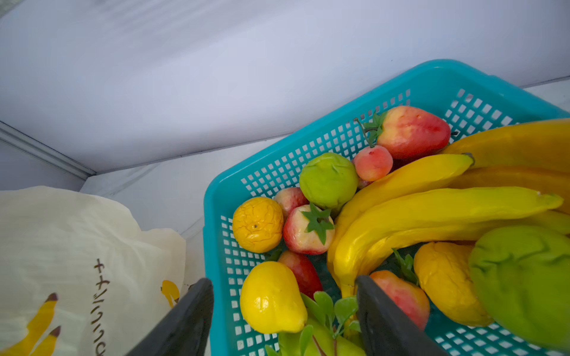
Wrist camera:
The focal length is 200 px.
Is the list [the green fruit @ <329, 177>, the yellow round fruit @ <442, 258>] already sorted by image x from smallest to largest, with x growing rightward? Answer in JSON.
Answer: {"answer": "yes"}
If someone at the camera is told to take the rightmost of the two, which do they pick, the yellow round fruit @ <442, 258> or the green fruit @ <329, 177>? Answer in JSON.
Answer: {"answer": "the yellow round fruit"}
